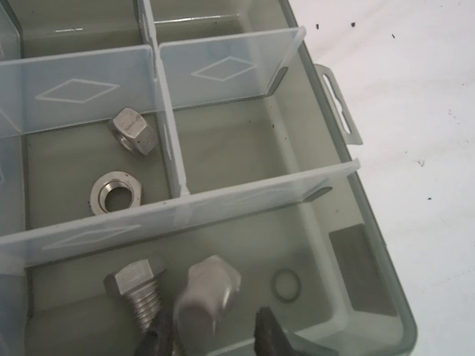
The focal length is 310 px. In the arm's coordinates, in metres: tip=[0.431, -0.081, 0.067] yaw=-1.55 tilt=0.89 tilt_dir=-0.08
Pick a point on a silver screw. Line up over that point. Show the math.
Silver screw: at (208, 293)
Where the gripper would land: (204, 325)
Gap right in the image ≈ 0.001 m
Gap up in the image ≈ 0.010 m
Image right, in the arm's axes = (cos(yaw), sin(yaw)) = (cos(-1.55), sin(-1.55)) = (0.021, -1.000)
Image up, in the arm's axes = (-sin(yaw), cos(yaw)) = (1.000, 0.021)
Move = gap right × image right + gap up × image up = 0.001 × (0.021, -1.000) + 0.010 × (1.000, 0.021) = (0.010, -0.001) m
Goal = tip + move = (0.431, -0.081) + (0.010, -0.001) = (0.441, -0.082) m
Length of the move = √(0.010² + (-0.001)²) = 0.010 m
Lined up before moving (within 0.02 m)? 0.010 < 0.02, so yes
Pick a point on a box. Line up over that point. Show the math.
Box: at (374, 274)
Where the gripper would land: (204, 325)
Gap right in the image ≈ 0.070 m
Gap up in the image ≈ 0.017 m
Image right, in the arm's axes = (cos(yaw), sin(yaw)) = (cos(-1.55), sin(-1.55)) = (0.021, -1.000)
Image up, in the arm's axes = (-sin(yaw), cos(yaw)) = (1.000, 0.021)
Move = gap right × image right + gap up × image up = 0.070 × (0.021, -1.000) + 0.017 × (1.000, 0.021) = (0.018, -0.070) m
Goal = tip + move = (0.431, -0.081) + (0.018, -0.070) = (0.449, -0.151) m
Length of the move = √(0.018² + (-0.070)²) = 0.072 m
Lined up before moving (within 0.02 m)? 0.072 ≥ 0.02, so no
